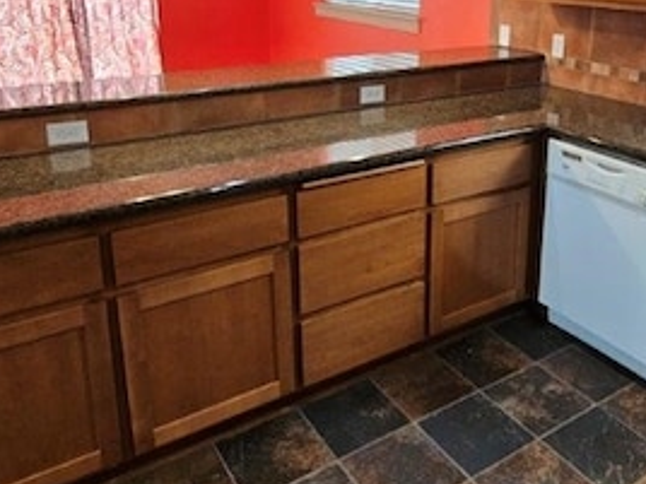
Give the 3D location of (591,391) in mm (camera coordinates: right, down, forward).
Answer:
(962, 515, 2366)

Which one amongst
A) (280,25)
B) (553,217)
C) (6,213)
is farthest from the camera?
(280,25)

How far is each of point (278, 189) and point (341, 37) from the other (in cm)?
320

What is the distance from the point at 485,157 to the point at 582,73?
897mm

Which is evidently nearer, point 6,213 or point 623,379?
point 6,213

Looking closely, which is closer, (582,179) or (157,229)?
(157,229)

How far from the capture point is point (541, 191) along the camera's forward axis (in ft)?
8.39

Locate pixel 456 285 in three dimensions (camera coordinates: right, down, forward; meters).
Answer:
(0.52, 0.15, 2.54)

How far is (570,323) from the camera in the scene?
2615mm

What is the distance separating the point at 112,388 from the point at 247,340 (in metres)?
0.38

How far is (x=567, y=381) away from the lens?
2424 millimetres

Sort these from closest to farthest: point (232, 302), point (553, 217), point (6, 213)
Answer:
1. point (6, 213)
2. point (232, 302)
3. point (553, 217)

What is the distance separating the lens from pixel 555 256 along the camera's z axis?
8.35ft

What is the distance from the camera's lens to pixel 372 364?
2527 mm

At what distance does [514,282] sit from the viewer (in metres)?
2.69

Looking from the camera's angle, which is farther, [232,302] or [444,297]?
[444,297]

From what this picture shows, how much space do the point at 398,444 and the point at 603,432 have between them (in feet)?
2.17

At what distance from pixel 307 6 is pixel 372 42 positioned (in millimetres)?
1025

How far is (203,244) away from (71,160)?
53cm

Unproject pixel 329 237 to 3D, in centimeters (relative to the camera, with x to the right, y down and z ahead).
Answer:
(3, -3, 215)

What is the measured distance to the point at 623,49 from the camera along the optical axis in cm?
261

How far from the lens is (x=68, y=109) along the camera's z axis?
2160 millimetres

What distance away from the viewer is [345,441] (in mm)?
2267
